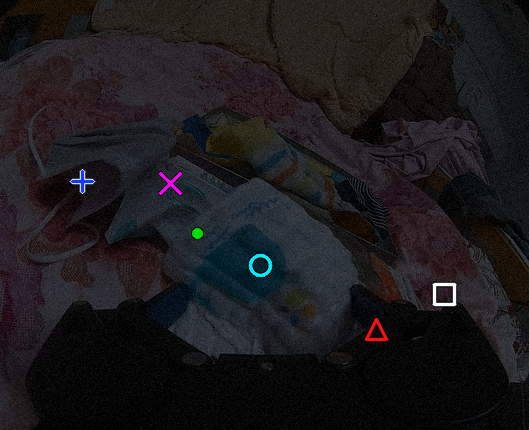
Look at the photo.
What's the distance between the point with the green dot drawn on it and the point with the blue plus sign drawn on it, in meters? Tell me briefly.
Roughly 0.082 m in a straight line.

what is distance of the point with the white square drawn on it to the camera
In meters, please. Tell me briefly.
0.319 m.

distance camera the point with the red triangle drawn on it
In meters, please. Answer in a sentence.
I'd estimate 0.074 m.

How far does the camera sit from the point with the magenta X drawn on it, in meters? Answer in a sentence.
I'd say 0.147 m.

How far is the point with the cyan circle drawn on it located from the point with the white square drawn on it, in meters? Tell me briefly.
0.357 m

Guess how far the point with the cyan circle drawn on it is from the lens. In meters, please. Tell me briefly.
Roughly 0.132 m.

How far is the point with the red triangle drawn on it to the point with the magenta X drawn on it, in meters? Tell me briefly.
Around 0.138 m, point to point.

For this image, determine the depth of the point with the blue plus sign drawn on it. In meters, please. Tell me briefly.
Roughly 0.118 m from the viewpoint.

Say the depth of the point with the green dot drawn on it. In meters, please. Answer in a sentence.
It's 0.138 m away.

